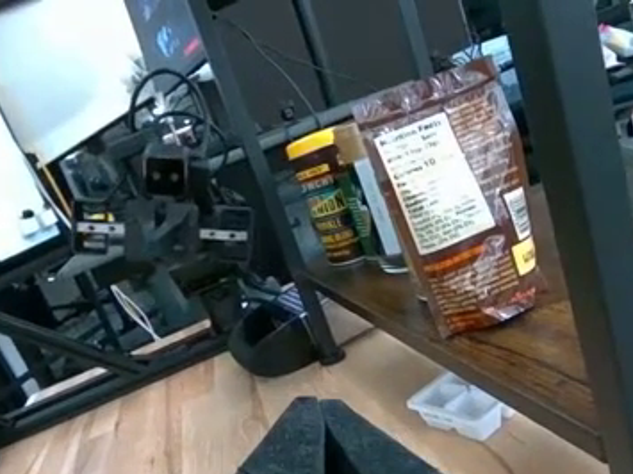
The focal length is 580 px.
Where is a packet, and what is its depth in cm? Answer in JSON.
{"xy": [460, 198], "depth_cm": 28.0}
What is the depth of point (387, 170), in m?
0.277
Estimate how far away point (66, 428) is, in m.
0.735
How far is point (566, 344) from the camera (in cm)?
25.2
